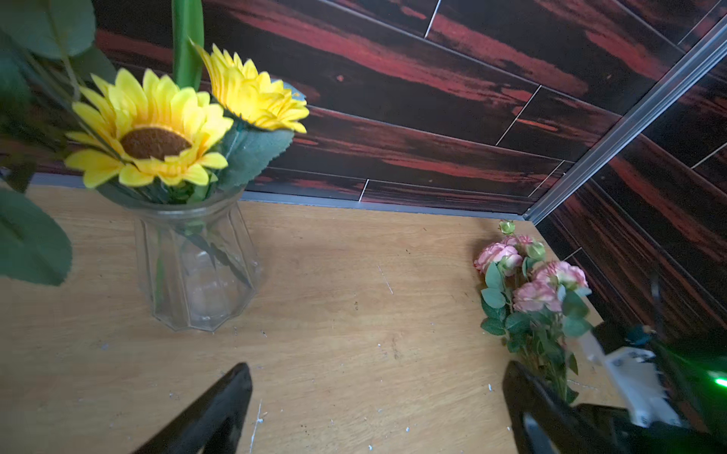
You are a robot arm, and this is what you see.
Input: How far must the fingertips go to be at the yellow sunflower at 160,123 in inches? Leave out the unit.
Output: 7.1
Input: Distance the end effector must still advance to draw level with the vase in inches? Leave out the unit.
Output: 3.4
Input: How far does the hand need to go straight ahead to be even with the pink rose at 536,295 in inches? Leave out the unit.
Output: 9.8
Input: If the gripper were to line up with the pink rose at 536,295, would it shift left or right?
Output: right
Input: Which way, and how far, should the hand shift sideways to be centered on the vase in inches? Leave out the unit. Positive means right.
Output: -4.8
Input: In the picture from the camera on the wrist, what's the up/down difference between the vase and the gripper's direction line in inches? Leave out the unit. Count up as positive.
Output: 0.5
